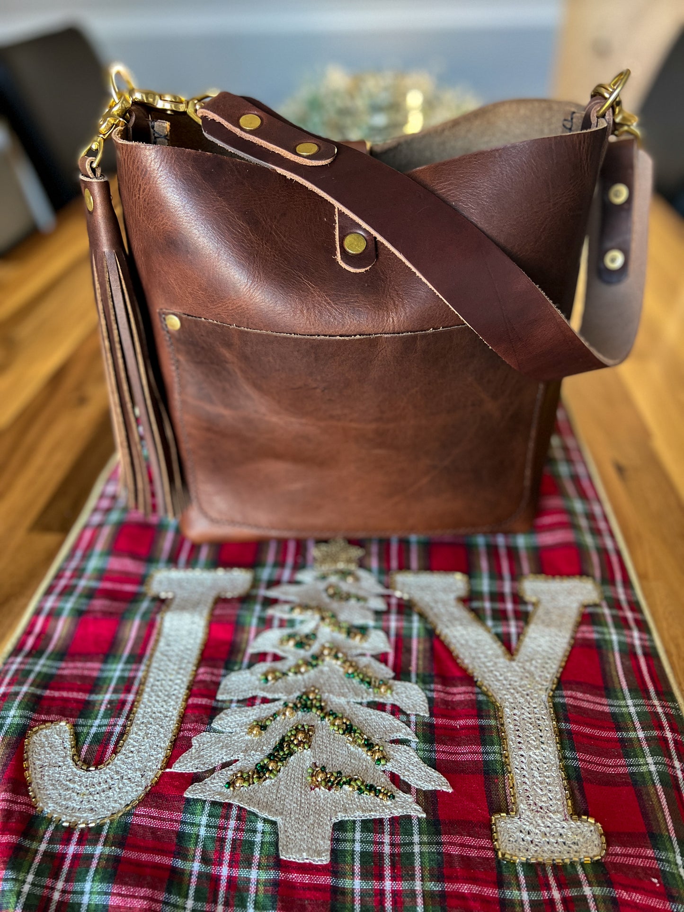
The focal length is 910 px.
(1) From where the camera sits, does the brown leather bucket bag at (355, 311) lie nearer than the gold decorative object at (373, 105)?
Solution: yep
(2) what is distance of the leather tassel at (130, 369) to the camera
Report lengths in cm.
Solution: Close to 57.0 cm.
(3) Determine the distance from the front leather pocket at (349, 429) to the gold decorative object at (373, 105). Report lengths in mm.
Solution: Looks like 512 mm.
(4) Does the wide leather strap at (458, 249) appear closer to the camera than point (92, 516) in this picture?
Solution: yep
